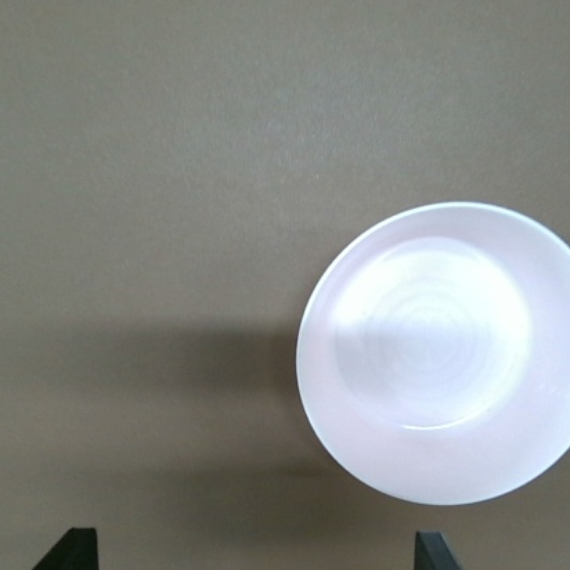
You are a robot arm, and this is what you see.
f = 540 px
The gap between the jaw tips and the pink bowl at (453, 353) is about 131 mm.
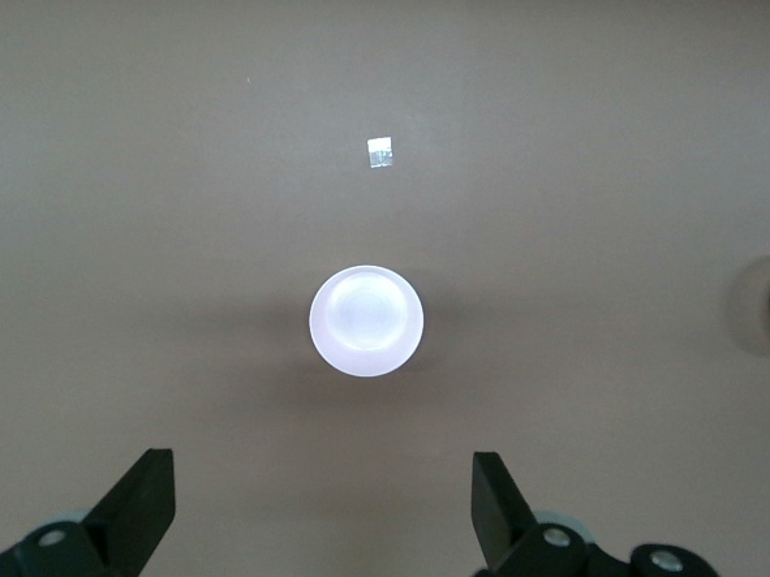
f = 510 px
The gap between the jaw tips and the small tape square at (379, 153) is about 429 mm.
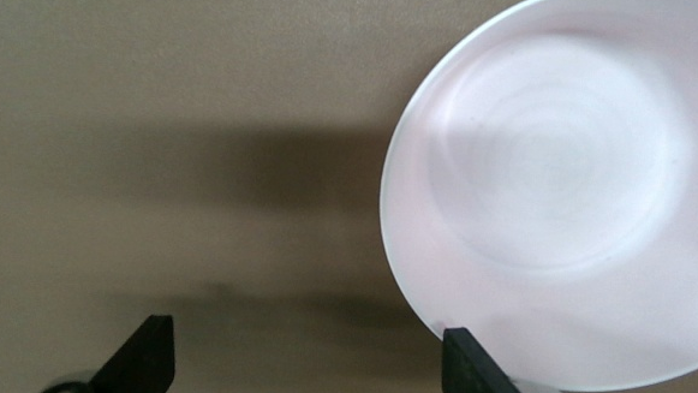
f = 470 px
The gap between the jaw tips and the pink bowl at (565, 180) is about 106 mm.
